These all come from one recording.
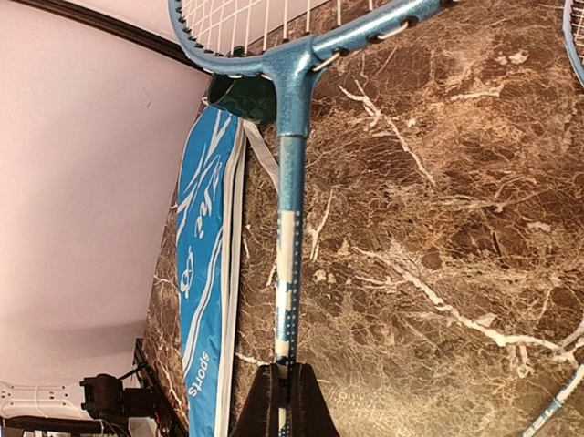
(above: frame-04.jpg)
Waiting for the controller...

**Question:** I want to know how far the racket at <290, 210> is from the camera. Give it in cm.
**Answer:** 8.0 cm

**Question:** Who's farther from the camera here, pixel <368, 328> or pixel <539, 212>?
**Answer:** pixel <368, 328>

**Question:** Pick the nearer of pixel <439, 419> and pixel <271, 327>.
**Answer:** pixel <439, 419>

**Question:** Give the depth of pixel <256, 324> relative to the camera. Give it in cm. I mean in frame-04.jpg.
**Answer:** 34.1 cm

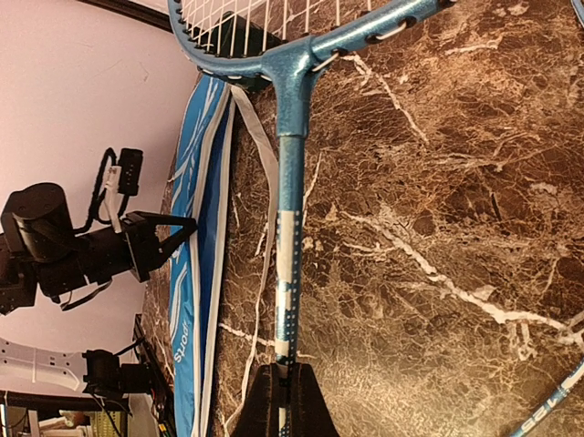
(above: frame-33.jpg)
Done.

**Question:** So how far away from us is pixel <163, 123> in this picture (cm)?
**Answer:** 68.7 cm

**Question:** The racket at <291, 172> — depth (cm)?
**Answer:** 7.8 cm

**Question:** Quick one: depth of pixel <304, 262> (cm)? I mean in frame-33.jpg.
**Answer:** 27.0 cm

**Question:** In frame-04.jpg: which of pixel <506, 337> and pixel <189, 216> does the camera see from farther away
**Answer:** pixel <189, 216>

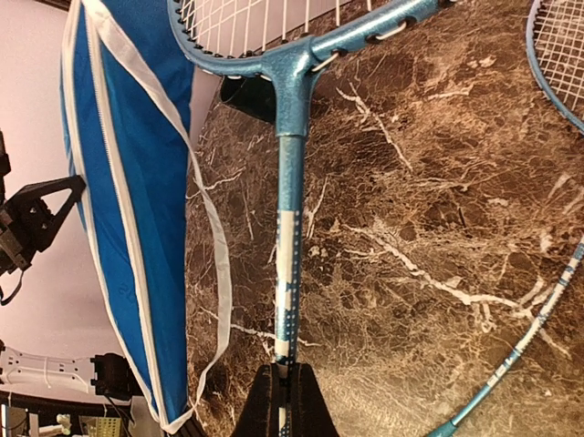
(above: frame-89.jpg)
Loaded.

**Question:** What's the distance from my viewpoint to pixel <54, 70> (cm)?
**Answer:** 54.5 cm

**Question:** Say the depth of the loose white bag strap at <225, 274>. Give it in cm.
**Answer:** 46.1 cm

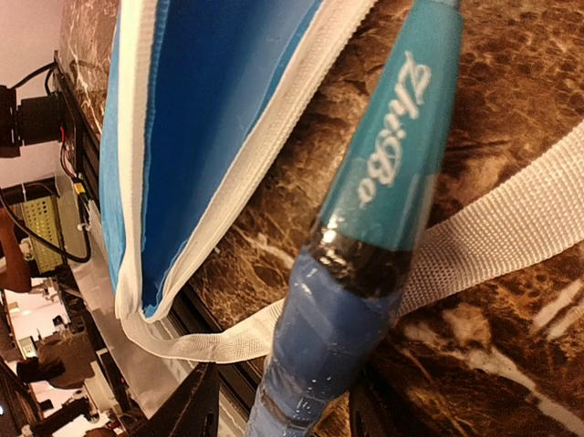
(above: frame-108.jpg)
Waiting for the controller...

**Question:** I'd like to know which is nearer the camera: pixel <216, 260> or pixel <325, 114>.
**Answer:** pixel <325, 114>

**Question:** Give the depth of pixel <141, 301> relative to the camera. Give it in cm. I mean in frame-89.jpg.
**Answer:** 27.1 cm

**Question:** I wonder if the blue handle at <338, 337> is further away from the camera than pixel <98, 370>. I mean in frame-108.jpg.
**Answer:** no

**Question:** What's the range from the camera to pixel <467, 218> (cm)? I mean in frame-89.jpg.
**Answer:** 20.8 cm

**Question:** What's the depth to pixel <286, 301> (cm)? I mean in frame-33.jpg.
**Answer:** 8.4 cm

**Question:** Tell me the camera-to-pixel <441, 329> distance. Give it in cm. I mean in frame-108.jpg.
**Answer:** 7.1 cm

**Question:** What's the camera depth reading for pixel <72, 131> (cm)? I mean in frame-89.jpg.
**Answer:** 25.6 cm

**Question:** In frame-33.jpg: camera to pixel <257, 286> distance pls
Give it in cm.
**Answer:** 31.8 cm

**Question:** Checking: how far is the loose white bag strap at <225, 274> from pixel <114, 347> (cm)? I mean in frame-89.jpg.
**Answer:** 50.6 cm

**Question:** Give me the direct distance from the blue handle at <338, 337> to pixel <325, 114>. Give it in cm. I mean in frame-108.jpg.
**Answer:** 5.7 cm

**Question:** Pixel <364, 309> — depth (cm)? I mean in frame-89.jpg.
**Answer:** 26.1 cm

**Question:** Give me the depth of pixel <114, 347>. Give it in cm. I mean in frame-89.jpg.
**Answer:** 70.2 cm

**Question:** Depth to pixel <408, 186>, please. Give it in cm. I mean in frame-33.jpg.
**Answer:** 20.2 cm

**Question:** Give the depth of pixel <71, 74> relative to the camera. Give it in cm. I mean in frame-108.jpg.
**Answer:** 30.3 cm

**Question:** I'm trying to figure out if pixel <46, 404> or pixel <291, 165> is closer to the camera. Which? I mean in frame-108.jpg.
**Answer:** pixel <291, 165>

